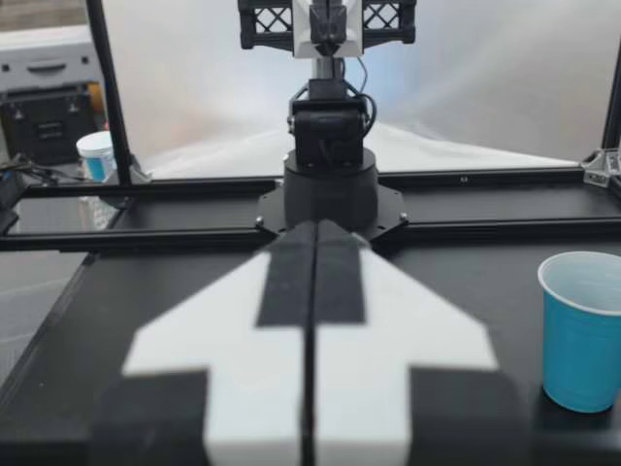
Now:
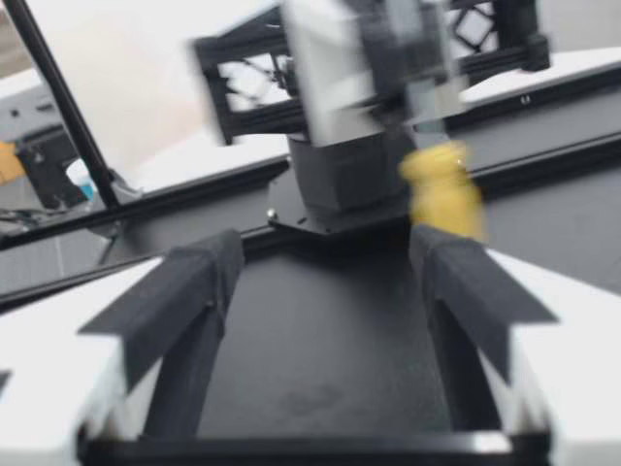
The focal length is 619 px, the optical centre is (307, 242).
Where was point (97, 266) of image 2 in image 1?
[107, 229]
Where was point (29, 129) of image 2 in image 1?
[15, 86]
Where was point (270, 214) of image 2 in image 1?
[258, 219]
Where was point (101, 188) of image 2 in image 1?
[120, 167]
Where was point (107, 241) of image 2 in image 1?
[116, 210]
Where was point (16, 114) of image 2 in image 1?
[6, 68]
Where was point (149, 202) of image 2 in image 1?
[157, 188]
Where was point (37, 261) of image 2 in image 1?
[54, 213]
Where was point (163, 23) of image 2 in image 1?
[205, 53]
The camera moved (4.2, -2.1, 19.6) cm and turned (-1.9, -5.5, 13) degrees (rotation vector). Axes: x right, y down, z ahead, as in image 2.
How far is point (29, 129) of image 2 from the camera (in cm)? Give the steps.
Match in image 1: (15, 86)
Lens distortion: small
With the camera's turn undone = (15, 86) rotated by (1.9, 5.5, -13) degrees = (54, 132)
Parallax in x = 54 - 29 = 25 px
Pixels from centre = 54 - 307 = -253 px
Depth = (focal length × move right - pixels from centre × move ahead) / parallax = (619 × 4.2 - (-253) × 19.6) / 25 = (2599.8 - (-4958.8)) / 25 = 7558.6 / 25 = 302.3 cm
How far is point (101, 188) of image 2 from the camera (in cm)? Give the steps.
Match in image 1: (120, 167)
Lens distortion: small
With the camera's turn undone = (120, 167) rotated by (1.9, 5.5, -13) degrees = (168, 185)
Parallax in x = 168 - 101 = 67 px
Pixels from centre = 168 - 307 = -139 px
Depth = (focal length × move right - pixels from centre × move ahead) / parallax = (619 × 4.2 - (-139) × 19.6) / 67 = (2599.8 - (-2724.4)) / 67 = 5324.2 / 67 = 79.5 cm
